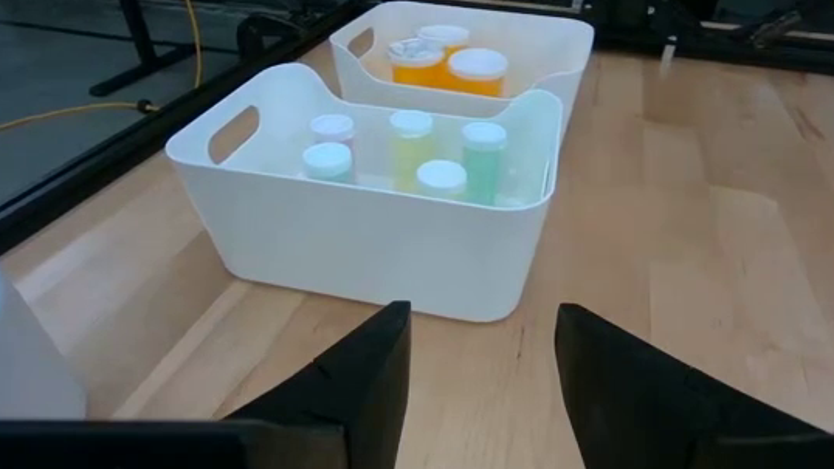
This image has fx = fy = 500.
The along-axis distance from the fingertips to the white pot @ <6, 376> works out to 0.048 m.
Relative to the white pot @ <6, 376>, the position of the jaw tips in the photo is higher.
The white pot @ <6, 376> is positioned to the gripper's left.
